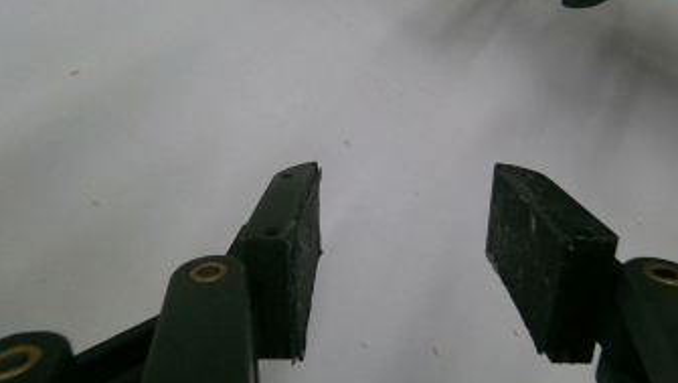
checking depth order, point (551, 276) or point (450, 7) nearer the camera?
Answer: Point (551, 276).
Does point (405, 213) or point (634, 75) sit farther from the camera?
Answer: The farther one is point (634, 75).
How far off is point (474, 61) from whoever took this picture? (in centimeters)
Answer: It's about 22.8 centimeters away.
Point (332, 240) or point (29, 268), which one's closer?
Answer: It looks like point (29, 268) is nearer.
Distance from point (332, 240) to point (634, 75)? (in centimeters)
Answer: ~23.2 centimeters
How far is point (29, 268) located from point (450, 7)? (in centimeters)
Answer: It comes to 22.4 centimeters.
